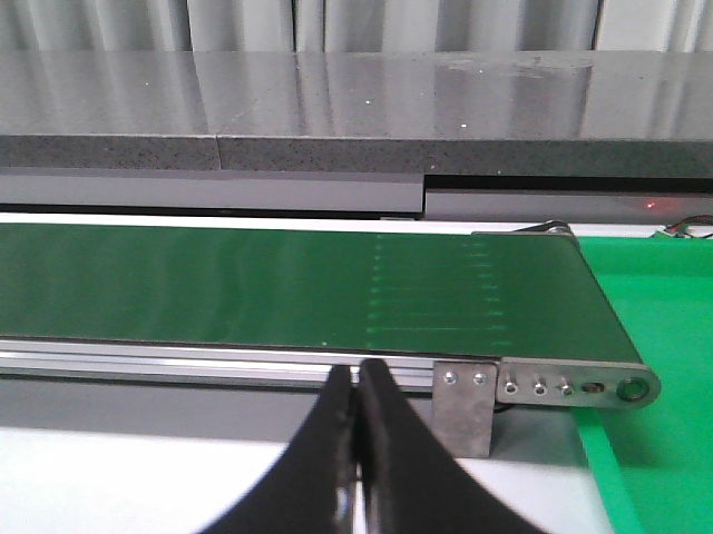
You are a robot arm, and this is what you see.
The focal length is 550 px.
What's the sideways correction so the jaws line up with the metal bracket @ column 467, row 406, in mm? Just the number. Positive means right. 59
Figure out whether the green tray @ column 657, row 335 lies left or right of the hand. right
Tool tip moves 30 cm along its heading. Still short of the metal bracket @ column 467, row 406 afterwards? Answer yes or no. no
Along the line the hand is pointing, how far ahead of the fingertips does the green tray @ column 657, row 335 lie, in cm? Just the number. 27.0
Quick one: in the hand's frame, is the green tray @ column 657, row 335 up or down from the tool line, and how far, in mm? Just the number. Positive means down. 131
